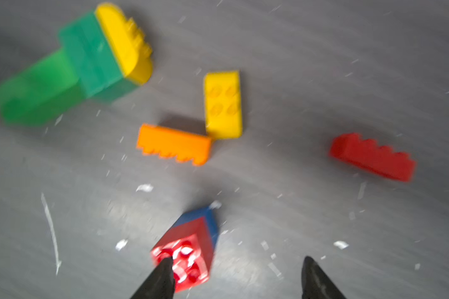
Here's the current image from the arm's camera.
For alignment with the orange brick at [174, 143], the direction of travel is left.
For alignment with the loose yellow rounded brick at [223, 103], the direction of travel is left.
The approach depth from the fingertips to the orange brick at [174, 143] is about 10.4 cm.
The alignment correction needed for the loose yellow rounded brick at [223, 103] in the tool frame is 1.9 cm left and 3.4 cm up.
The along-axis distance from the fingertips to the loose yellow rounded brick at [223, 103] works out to 13.0 cm.
